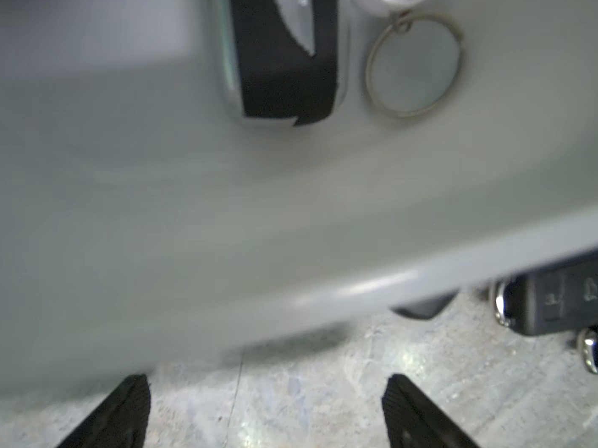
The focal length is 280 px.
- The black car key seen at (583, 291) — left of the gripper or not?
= Nope.
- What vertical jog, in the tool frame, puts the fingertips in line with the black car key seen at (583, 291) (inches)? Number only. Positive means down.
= -0.8
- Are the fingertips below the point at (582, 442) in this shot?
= Nope.
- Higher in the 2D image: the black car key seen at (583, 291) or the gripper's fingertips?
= The black car key seen at (583, 291).
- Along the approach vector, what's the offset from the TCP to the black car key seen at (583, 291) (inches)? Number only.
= 0.8
